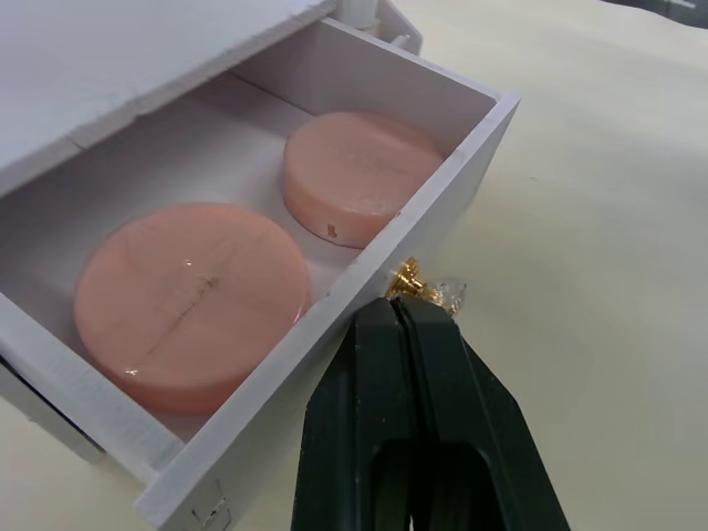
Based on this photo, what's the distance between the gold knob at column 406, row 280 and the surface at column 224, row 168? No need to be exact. 9 centimeters
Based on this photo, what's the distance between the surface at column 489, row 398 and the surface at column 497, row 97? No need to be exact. 11 centimeters
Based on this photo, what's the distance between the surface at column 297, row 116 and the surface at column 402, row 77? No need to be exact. 5 centimeters
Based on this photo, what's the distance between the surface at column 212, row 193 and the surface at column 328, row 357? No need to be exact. 8 centimeters
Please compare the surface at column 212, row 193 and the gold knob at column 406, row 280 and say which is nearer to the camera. the gold knob at column 406, row 280
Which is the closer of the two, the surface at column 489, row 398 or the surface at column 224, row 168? the surface at column 489, row 398
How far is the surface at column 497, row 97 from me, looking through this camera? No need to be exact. 14 centimeters
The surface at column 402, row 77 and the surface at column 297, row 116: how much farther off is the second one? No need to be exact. 3 centimeters
